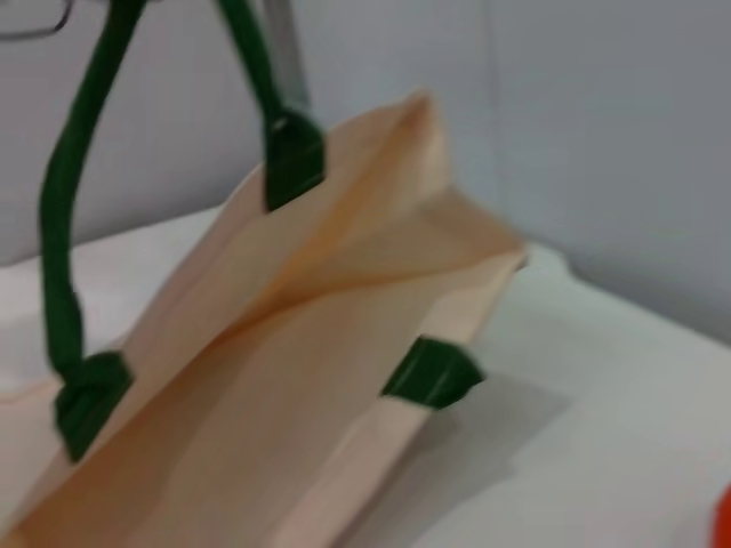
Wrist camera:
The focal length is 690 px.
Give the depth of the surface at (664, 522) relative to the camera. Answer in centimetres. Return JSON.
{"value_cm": 29.3}

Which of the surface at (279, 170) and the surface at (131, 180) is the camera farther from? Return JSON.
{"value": "surface at (131, 180)"}

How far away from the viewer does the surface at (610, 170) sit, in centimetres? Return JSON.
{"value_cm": 51.6}

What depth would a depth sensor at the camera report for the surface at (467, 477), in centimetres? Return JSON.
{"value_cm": 33.1}

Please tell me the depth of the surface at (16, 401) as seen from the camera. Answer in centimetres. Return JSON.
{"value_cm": 46.0}

